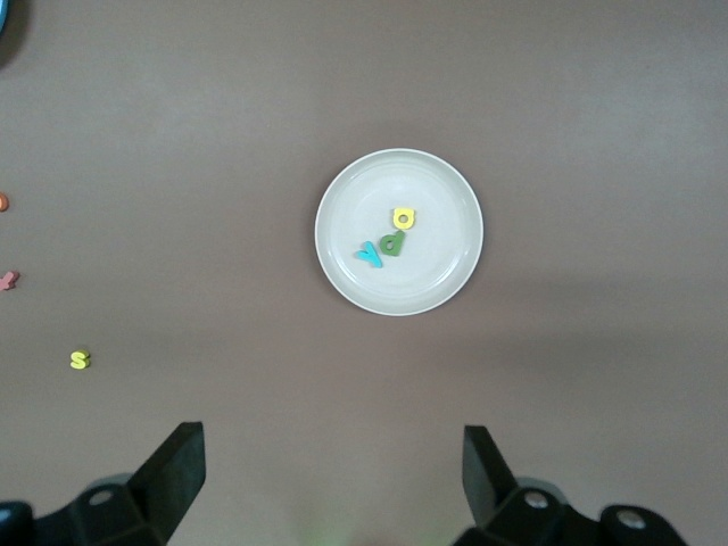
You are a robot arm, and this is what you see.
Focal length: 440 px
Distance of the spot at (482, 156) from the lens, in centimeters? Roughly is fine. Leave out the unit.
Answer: 52
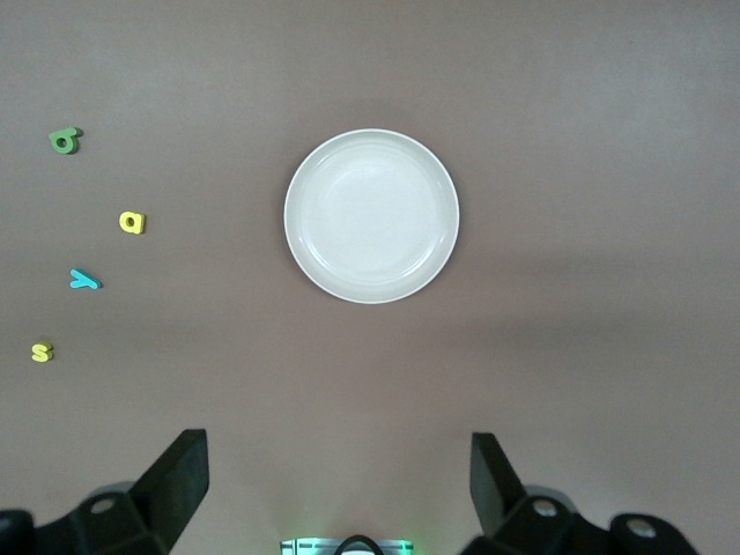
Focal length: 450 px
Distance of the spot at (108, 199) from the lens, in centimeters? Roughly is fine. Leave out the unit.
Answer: 52
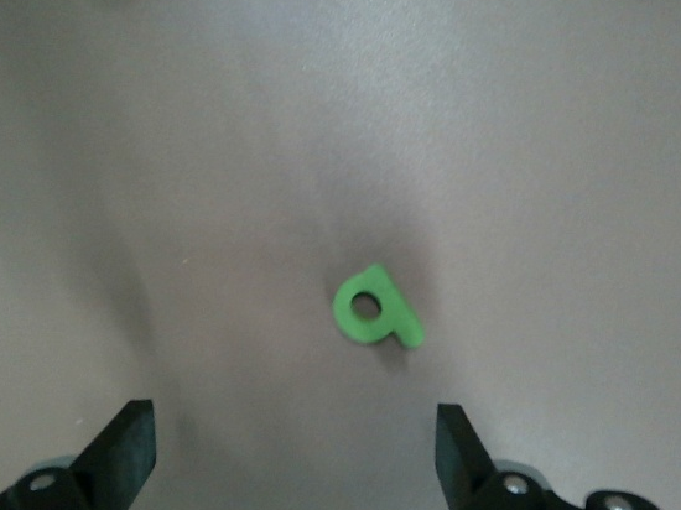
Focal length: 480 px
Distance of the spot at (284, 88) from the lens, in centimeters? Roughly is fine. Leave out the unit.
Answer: 17
